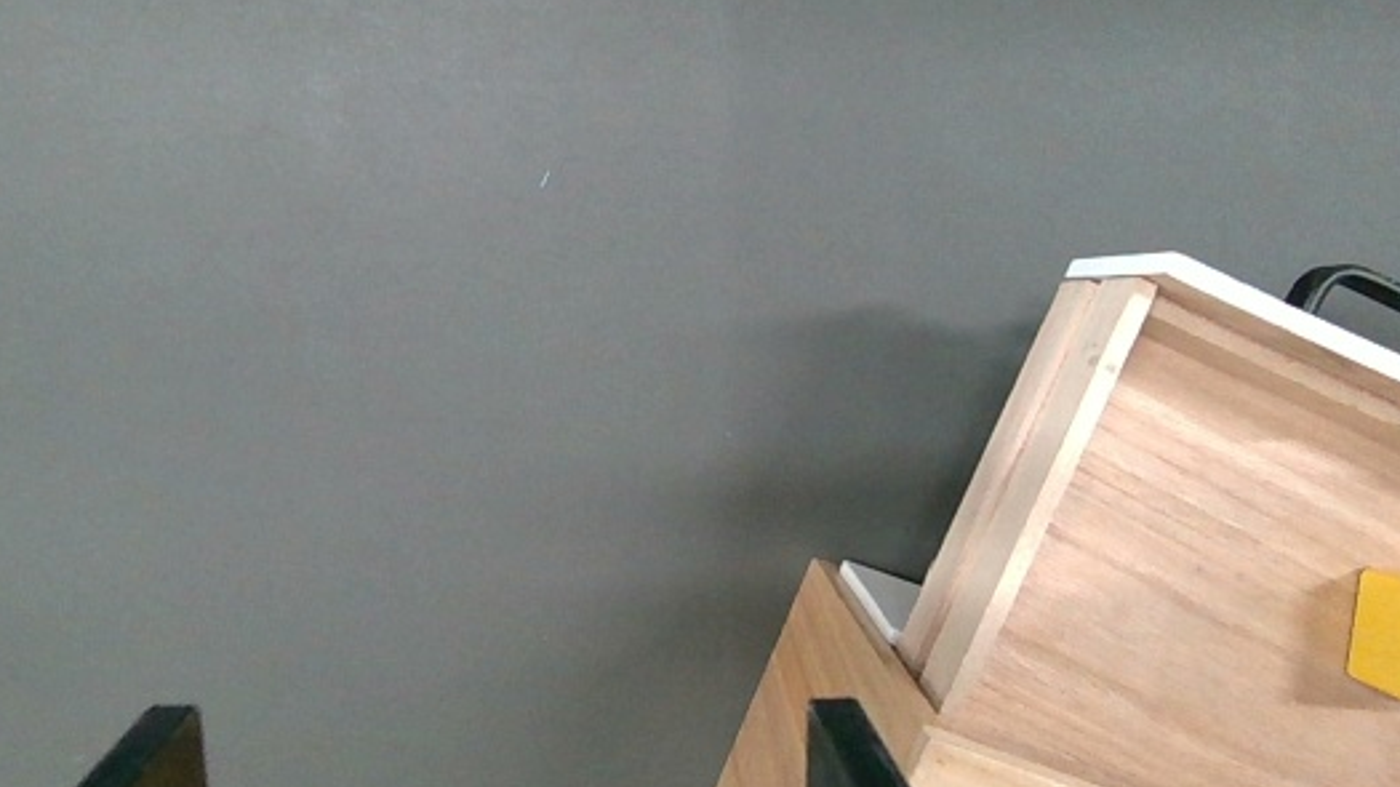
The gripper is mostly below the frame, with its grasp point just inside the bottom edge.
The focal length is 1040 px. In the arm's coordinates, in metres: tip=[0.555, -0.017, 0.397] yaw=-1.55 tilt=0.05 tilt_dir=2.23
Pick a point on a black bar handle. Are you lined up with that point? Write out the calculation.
Black bar handle: at (1318, 281)
Spot straight below the gripper: (586, 407)
Offset right in the picture: about 0.296 m
Offset up in the picture: about 0.067 m
Picture right, in the arm's axes = (cos(yaw), sin(yaw)) = (cos(-1.55), sin(-1.55)) = (0.021, -1.000)
Picture up, in the arm's axes = (-sin(yaw), cos(yaw)) = (1.000, 0.021)
Move = offset right * picture right + offset up * picture up = 0.296 * (0.021, -1.000) + 0.067 * (1.000, 0.021) = (0.073, -0.295) m
Goal = tip + move = (0.555, -0.017) + (0.073, -0.295) = (0.628, -0.312) m
Length of the move = sqrt(0.073^2 + (-0.295)^2) = 0.304 m
Lined up (within 0.02 m)? 0.304 >= 0.02, so no
